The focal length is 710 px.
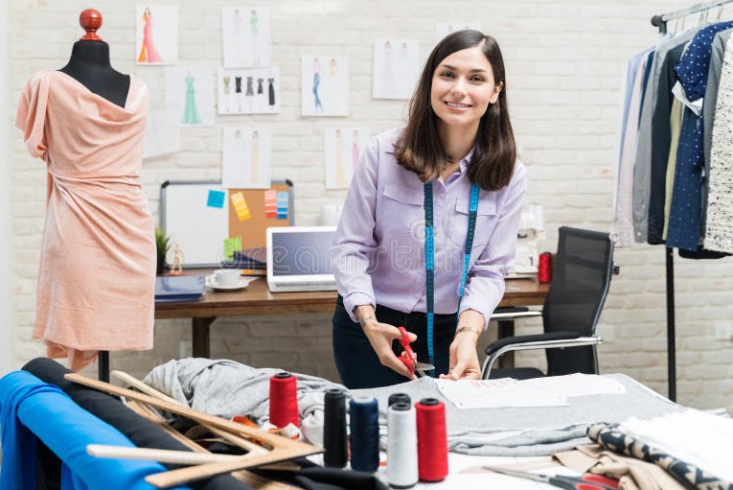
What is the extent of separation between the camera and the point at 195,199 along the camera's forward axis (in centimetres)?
360

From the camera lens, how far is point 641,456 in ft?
3.90

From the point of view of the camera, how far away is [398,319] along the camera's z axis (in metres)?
2.03

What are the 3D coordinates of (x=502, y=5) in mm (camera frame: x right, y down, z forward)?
(707, -1246, 3708)

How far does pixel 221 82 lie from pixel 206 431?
8.64ft

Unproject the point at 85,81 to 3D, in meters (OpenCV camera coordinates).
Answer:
(-1.03, -0.60, 2.60)

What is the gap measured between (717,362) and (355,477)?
364cm

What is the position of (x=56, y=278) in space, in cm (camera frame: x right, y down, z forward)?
(-110, 12, 253)

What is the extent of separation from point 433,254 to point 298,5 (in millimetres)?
2121

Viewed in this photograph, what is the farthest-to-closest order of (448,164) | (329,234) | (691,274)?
(691,274), (329,234), (448,164)

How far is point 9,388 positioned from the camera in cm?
125

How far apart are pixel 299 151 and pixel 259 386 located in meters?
2.28

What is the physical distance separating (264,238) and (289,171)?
37 centimetres

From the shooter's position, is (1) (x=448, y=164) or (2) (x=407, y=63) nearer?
(1) (x=448, y=164)

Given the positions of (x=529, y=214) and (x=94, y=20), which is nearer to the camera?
(x=94, y=20)

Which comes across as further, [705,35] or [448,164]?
[705,35]

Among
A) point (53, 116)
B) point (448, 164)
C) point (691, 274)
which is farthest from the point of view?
point (691, 274)

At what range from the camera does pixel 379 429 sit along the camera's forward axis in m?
1.35

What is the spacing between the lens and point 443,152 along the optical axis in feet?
6.49

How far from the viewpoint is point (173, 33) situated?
3524 millimetres

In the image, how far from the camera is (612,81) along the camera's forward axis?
3.83 m

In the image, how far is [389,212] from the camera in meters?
1.98

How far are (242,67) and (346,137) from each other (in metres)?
0.63
